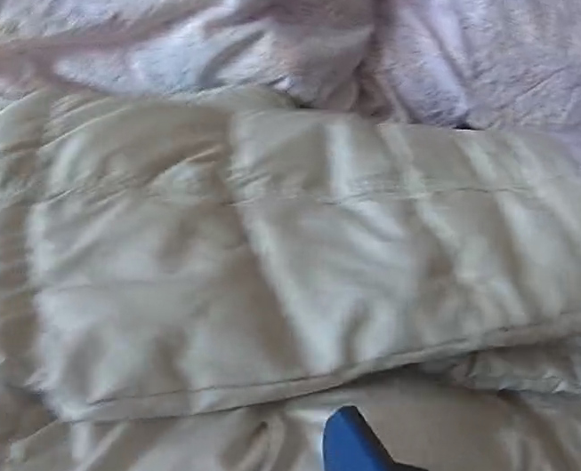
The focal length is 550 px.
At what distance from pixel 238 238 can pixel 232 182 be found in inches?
1.35

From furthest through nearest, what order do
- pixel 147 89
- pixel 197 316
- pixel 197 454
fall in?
pixel 147 89 → pixel 197 316 → pixel 197 454

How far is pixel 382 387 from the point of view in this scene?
0.753 feet

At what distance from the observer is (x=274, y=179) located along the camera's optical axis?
268mm

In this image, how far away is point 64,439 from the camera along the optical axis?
0.596ft

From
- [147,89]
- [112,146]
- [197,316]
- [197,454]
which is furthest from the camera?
[147,89]

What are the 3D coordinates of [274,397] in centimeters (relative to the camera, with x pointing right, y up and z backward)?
(-0.5, -6.3, -21.0)

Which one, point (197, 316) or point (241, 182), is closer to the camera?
point (197, 316)

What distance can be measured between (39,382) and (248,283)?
9.3 cm

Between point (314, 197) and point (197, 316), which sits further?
point (314, 197)

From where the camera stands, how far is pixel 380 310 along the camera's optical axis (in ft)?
0.758

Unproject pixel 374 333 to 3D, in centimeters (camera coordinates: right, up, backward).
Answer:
(3.6, -4.0, -22.6)

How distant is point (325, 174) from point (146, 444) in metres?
0.157

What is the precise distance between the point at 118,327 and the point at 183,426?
4.6 centimetres

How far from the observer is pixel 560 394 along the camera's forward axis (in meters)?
0.293

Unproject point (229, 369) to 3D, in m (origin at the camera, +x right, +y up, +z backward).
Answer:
(-0.022, -0.051, -0.203)

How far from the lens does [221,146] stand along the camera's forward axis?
0.903ft

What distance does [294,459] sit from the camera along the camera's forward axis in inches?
7.53

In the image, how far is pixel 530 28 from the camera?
1.533ft

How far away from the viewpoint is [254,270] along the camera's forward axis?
0.755ft

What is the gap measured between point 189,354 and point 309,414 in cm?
5.5

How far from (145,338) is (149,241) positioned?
46mm

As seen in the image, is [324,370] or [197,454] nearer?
[197,454]
